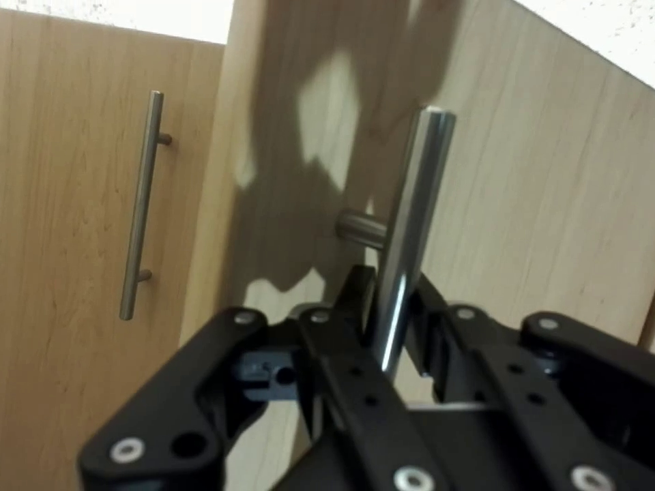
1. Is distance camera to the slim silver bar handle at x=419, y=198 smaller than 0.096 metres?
no
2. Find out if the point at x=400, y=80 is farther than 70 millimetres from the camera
yes
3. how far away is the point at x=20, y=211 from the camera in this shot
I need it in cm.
48.4
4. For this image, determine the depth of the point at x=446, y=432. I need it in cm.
9.1
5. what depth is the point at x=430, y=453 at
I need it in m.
0.076
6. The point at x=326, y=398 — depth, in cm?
10.0
